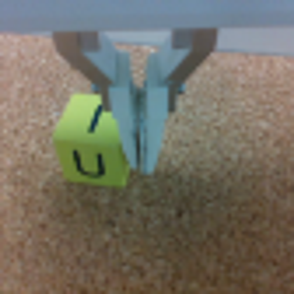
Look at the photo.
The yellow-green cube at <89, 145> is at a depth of 0.183 m.
